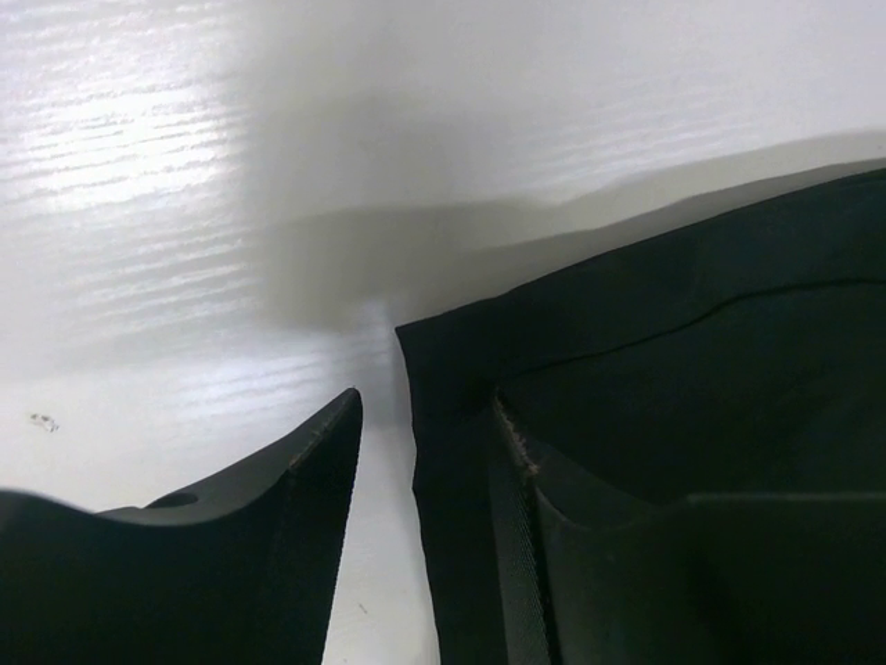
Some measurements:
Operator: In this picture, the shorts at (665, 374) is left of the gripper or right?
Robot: Right.
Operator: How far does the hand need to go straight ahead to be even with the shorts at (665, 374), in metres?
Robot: About 0.026m.
